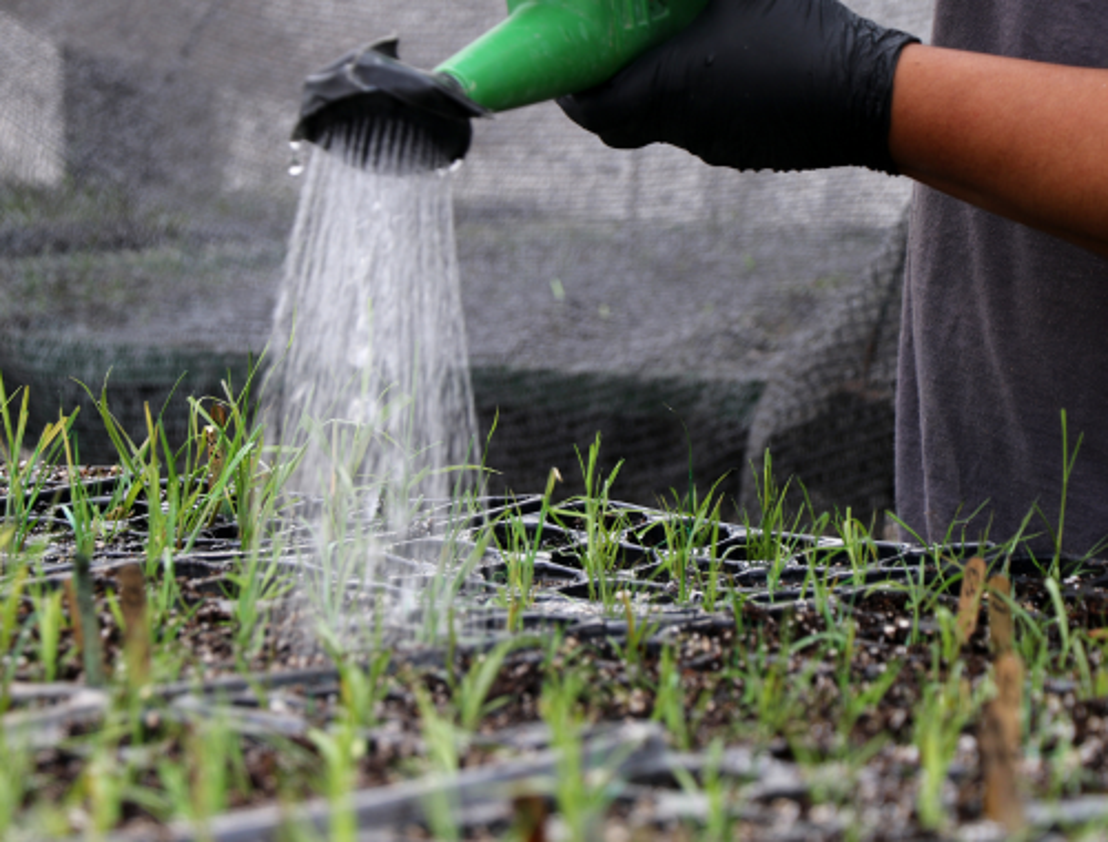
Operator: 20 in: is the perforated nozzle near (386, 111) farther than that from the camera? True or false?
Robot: True.
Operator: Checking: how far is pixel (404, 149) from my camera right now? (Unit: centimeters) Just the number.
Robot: 94.2
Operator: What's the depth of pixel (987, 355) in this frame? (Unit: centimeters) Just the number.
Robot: 125.8
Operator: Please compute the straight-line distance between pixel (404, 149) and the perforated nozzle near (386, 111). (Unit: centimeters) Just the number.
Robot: 3.1
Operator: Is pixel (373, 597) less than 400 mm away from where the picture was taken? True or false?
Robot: False.
